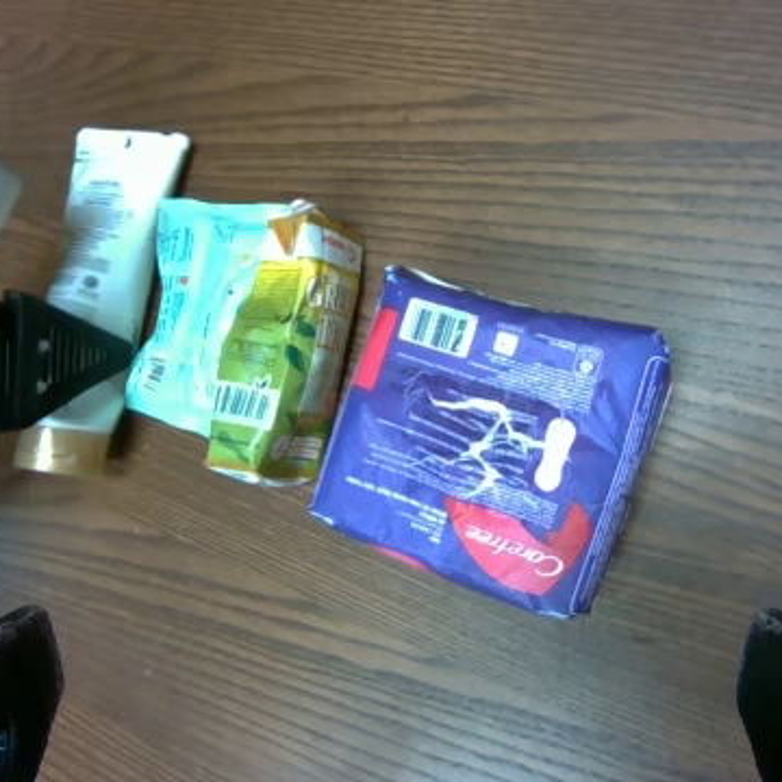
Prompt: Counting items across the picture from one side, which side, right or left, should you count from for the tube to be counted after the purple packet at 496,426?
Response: right

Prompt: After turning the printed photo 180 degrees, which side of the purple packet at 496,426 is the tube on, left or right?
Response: right

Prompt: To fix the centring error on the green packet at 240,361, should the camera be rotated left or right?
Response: left

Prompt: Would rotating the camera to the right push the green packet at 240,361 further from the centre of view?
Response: yes

